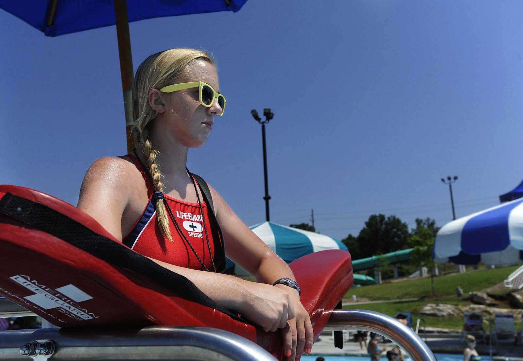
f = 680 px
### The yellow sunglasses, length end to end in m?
0.15 m

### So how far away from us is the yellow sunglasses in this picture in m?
1.60 m

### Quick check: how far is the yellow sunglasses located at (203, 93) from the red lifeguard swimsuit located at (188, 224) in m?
0.31 m

